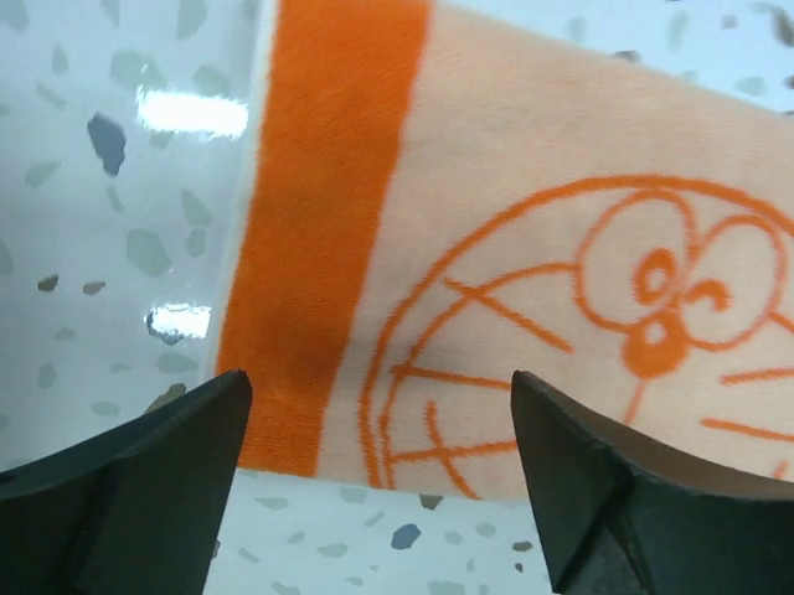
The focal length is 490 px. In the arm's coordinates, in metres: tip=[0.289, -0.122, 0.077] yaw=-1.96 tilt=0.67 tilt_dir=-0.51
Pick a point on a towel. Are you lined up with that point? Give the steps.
Towel: pixel (489, 198)
Spot straight below the gripper: (372, 345)
Gap right in the image ≈ 0.044 m
Gap up in the image ≈ 0.057 m
Image right, in the arm's axes = (cos(yaw), sin(yaw)) = (cos(-1.96), sin(-1.96)) = (-0.379, -0.925)
Image up, in the arm's axes = (-sin(yaw), cos(yaw)) = (0.925, -0.379)
Move = gap right × image right + gap up × image up = 0.044 × (-0.379, -0.925) + 0.057 × (0.925, -0.379) = (0.036, -0.062) m
New position = tip + move = (0.289, -0.122) + (0.036, -0.062) = (0.325, -0.184) m
Distance to move = √(0.036² + (-0.062)²) = 0.072 m
Lined up (within 0.02 m)? 0.072 ≥ 0.02, so no
